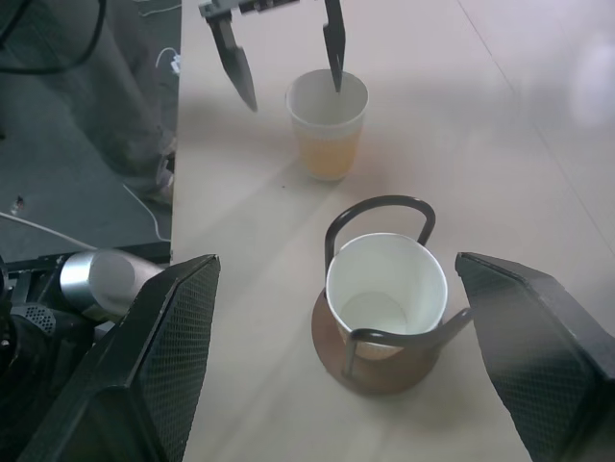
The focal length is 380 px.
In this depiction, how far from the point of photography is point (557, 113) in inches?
16.18

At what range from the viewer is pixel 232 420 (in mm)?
283

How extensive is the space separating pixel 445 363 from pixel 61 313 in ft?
1.240

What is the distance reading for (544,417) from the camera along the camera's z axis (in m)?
0.068

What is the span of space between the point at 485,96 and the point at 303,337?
1.115ft

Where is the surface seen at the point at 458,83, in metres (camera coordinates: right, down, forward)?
(0.183, -0.173, 0.441)

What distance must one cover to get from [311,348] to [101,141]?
0.945m

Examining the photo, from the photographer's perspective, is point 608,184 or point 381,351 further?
point 608,184

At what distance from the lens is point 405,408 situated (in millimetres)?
276

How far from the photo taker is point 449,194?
0.365 metres

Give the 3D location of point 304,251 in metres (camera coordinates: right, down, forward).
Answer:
(0.002, 0.019, 0.345)

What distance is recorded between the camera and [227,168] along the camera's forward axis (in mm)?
398

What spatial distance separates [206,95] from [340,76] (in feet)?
0.670

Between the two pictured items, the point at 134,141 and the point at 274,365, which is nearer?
the point at 274,365

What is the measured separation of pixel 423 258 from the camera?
0.241m

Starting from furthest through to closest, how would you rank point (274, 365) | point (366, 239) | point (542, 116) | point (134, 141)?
1. point (134, 141)
2. point (542, 116)
3. point (274, 365)
4. point (366, 239)

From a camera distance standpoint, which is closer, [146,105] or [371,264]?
[371,264]

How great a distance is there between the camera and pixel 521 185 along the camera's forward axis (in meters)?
0.367

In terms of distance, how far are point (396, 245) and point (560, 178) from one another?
0.235m

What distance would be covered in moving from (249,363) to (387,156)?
24.2cm

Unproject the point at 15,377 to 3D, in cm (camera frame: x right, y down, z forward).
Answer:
(-24.7, 12.7, 32.3)

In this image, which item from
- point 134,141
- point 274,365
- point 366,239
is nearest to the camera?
point 366,239

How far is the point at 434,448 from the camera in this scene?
10.35 inches
